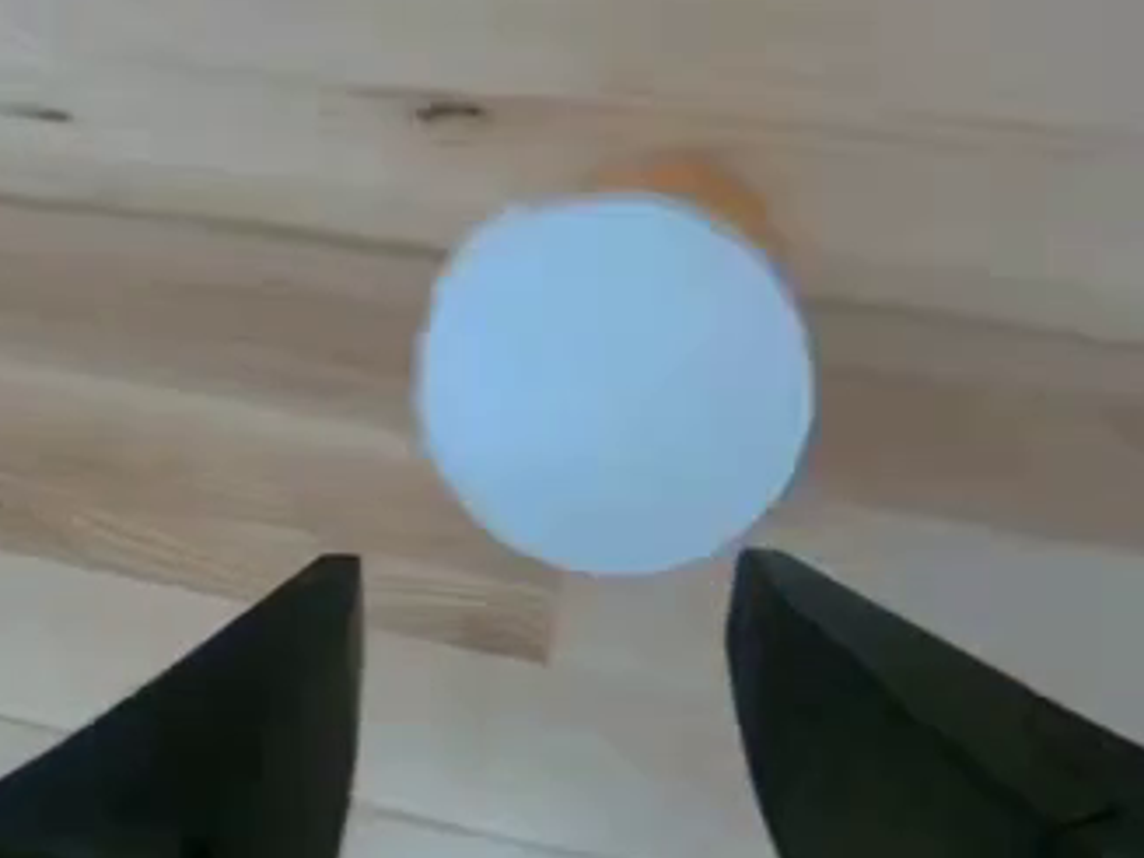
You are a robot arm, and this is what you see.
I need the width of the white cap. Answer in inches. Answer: 1.7 in
